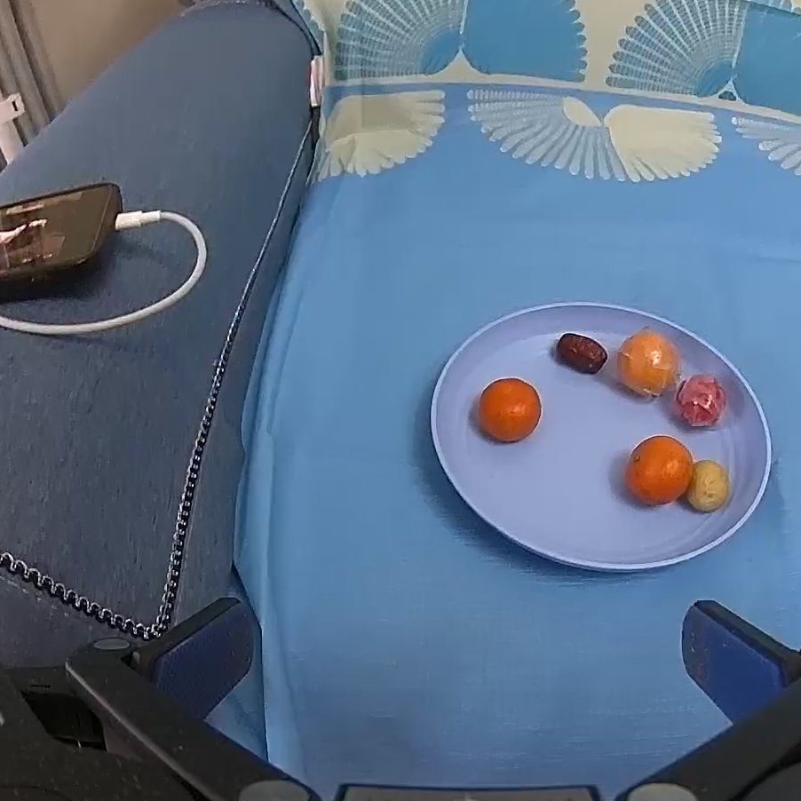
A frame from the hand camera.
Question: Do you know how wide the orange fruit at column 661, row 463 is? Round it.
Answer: I'd estimate 4cm.

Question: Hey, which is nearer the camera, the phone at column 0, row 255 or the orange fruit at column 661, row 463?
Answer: the phone

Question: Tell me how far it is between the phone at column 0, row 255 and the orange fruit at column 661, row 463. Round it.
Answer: roughly 35cm

